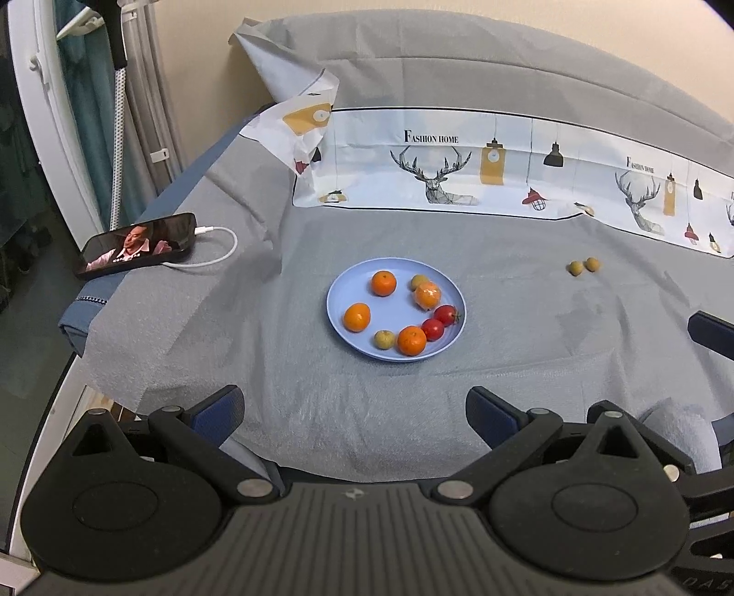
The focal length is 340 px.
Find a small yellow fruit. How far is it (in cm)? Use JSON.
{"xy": [383, 338], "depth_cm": 41.5}
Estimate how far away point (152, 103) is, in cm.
69.6
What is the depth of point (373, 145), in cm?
69.9
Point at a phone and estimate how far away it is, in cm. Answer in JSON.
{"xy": [166, 239], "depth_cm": 32.5}
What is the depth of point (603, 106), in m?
0.555
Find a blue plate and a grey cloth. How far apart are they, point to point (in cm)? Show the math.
Blue plate: at (396, 311), depth ≈ 46.8 cm
Grey cloth: at (549, 338), depth ≈ 43.0 cm
Gap in the image plane ≈ 22.3 cm
Depth gap = 46.8 - 43.0 = 3.8 cm
Total distance = √(gap in the image plane² + depth gap²) = √(22.3² + 3.8²) = 22.6 cm
